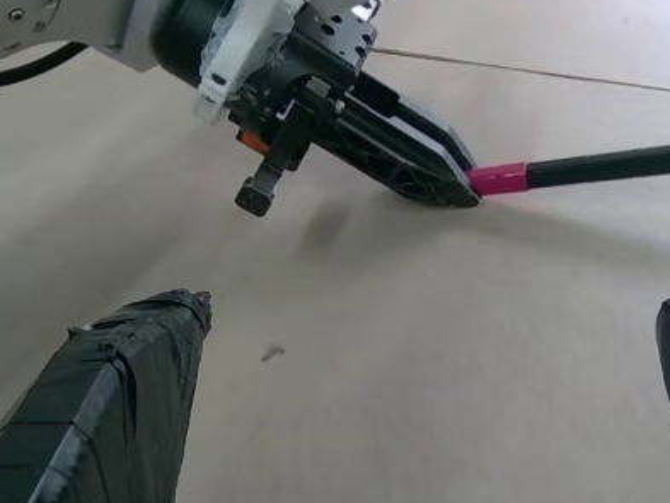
Tell me if the surface at <401, 488> is beyond 7.8 centimetres from the camera.
Yes.
depth of the surface at <421, 265> relative to the surface at <592, 449>, how much more
Around 6.1 centimetres.
Find the depth of the surface at <445, 413>.
Around 20.8 centimetres.
For the surface at <142, 265> and the surface at <438, 329>, which is farther from the camera?
The surface at <142, 265>.
Find the distance between the surface at <406, 174> and the camera.
Around 26.6 centimetres.
